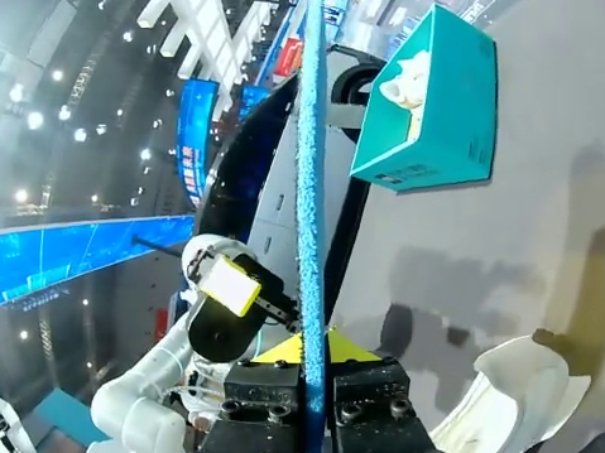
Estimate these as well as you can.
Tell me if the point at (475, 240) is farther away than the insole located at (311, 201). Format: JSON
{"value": true}

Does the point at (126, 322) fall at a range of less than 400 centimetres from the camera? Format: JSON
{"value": false}

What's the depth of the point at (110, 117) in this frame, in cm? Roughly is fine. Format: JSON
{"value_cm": 435}

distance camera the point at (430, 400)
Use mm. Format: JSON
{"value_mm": 308}

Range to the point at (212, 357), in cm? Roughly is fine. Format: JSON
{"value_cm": 24}

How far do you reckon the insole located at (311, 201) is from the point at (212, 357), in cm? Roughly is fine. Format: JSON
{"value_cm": 23}

